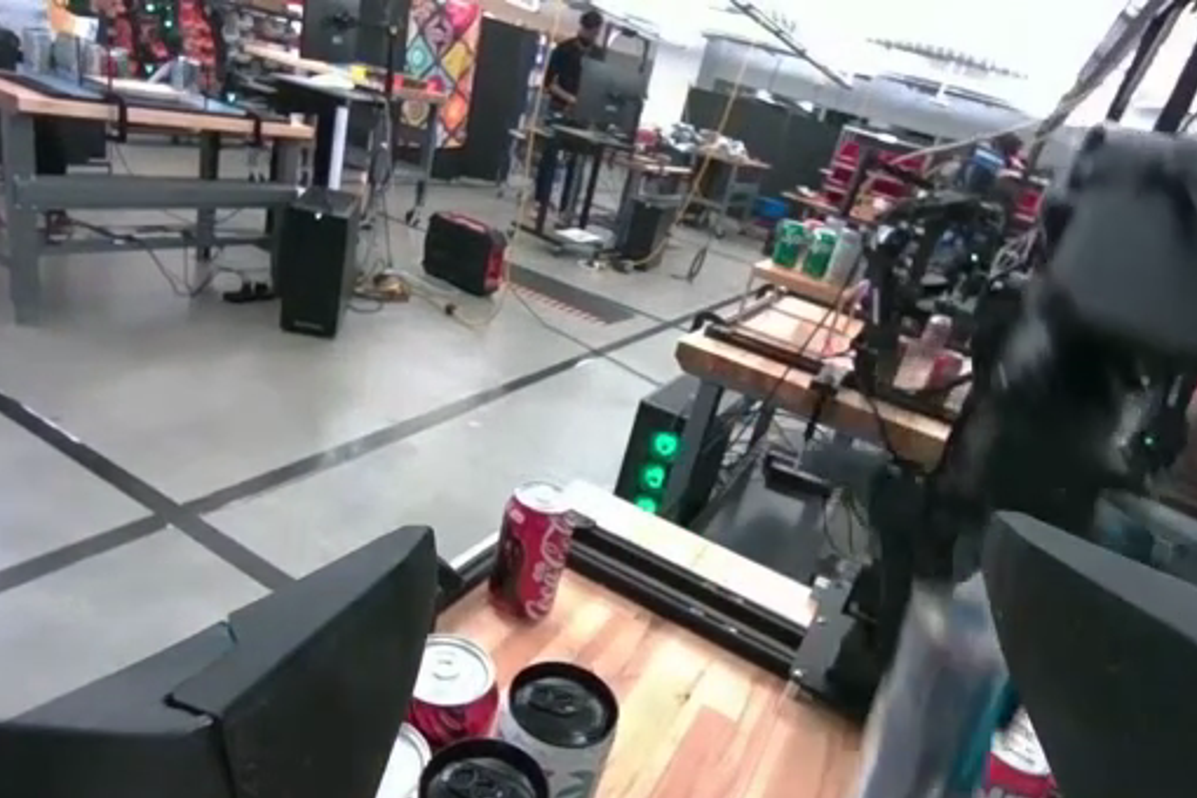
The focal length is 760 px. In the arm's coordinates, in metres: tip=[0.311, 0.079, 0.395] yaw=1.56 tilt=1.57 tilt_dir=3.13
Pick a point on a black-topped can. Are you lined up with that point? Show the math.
Black-topped can: at (482, 789)
Where the gripper would land, going straight down: below the picture
Gap right in the picture ≈ -0.018 m
Gap up in the picture ≈ 0.145 m
Picture right, in the arm's axes = (cos(yaw), sin(yaw)) = (cos(1.56), sin(1.56)) = (0.011, 1.000)
Picture up, in the arm's axes = (-sin(yaw), cos(yaw)) = (-1.000, 0.011)
Move = gap right × picture right + gap up × picture up = -0.018 × (0.011, 1.000) + 0.145 × (-1.000, 0.011) = (-0.145, -0.016) m
New position = tip + move = (0.311, 0.079) + (-0.145, -0.016) = (0.166, 0.063) m
Distance to move = √((-0.145)² + (-0.016)²) = 0.146 m
Lined up (within 0.02 m)? 0.146 ≥ 0.02, so no
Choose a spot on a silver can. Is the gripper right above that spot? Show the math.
Silver can: at (947, 693)
Where the gripper would land, going straight down: below the picture
Gap right in the picture ≈ 0.153 m
Gap up in the picture ≈ 0.153 m
Picture right, in the arm's axes = (cos(yaw), sin(yaw)) = (cos(1.56), sin(1.56)) = (0.011, 1.000)
Picture up, in the arm's axes = (-sin(yaw), cos(yaw)) = (-1.000, 0.011)
Move = gap right × picture right + gap up × picture up = 0.153 × (0.011, 1.000) + 0.153 × (-1.000, 0.011) = (-0.151, 0.155) m
New position = tip + move = (0.311, 0.079) + (-0.151, 0.155) = (0.160, 0.234) m
Distance to move = √((-0.151)² + 0.155²) = 0.216 m
Lined up (within 0.02 m)? 0.216 ≥ 0.02, so no
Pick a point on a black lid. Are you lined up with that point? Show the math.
Black lid: at (564, 707)
Where the gripper would land, going straight down: below the picture
Gap right in the picture ≈ 0.013 m
Gap up in the picture ≈ 0.200 m
Picture right, in the arm's axes = (cos(yaw), sin(yaw)) = (cos(1.56), sin(1.56)) = (0.011, 1.000)
Picture up, in the arm's axes = (-sin(yaw), cos(yaw)) = (-1.000, 0.011)
Move = gap right × picture right + gap up × picture up = 0.013 × (0.011, 1.000) + 0.200 × (-1.000, 0.011) = (-0.200, 0.015) m
New position = tip + move = (0.311, 0.079) + (-0.200, 0.015) = (0.111, 0.094) m
Distance to move = √((-0.200)² + 0.015²) = 0.201 m
Lined up (within 0.02 m)? 0.201 ≥ 0.02, so no
